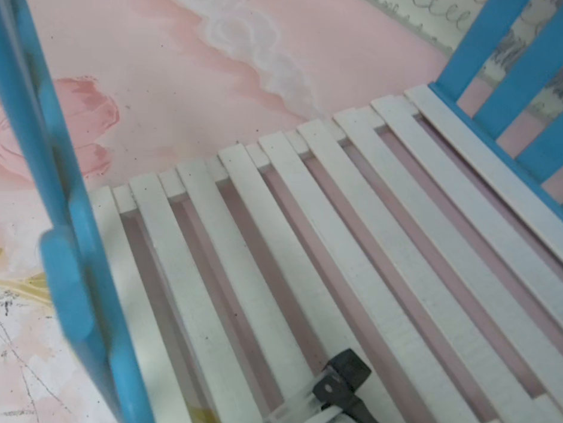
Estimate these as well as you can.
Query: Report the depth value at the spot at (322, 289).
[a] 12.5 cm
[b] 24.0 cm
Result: b
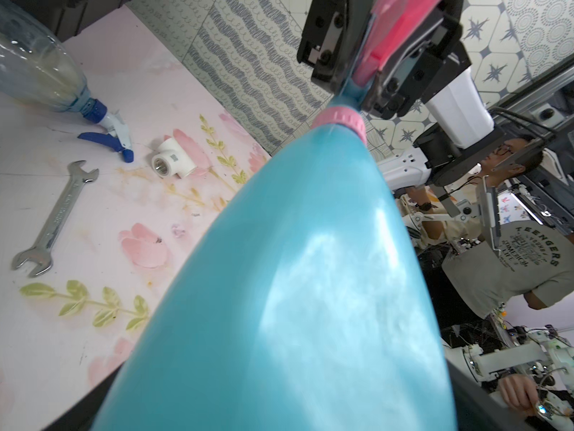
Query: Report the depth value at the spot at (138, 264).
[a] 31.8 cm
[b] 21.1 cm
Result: a
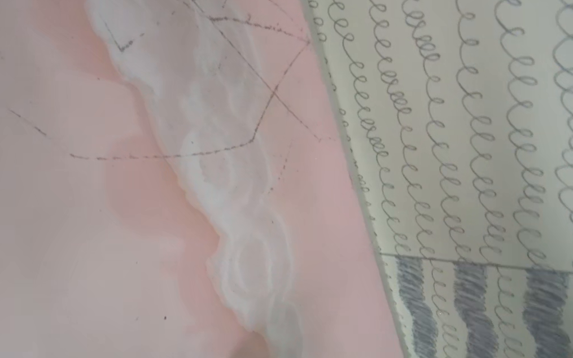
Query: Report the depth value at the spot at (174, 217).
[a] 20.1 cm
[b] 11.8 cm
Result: a
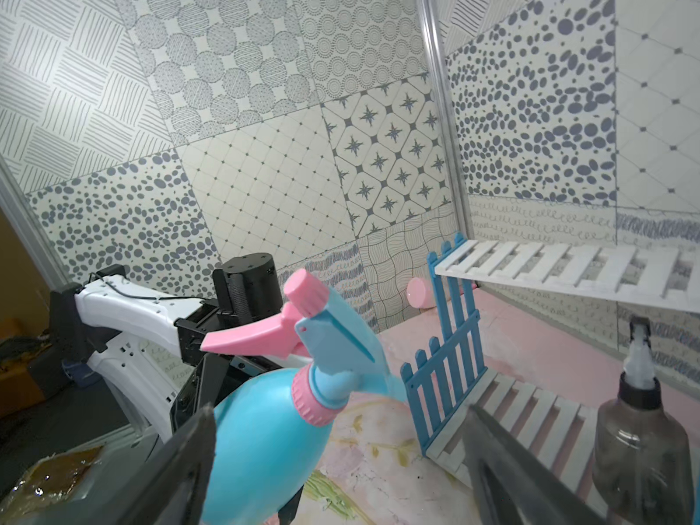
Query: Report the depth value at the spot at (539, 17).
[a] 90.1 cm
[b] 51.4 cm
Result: b
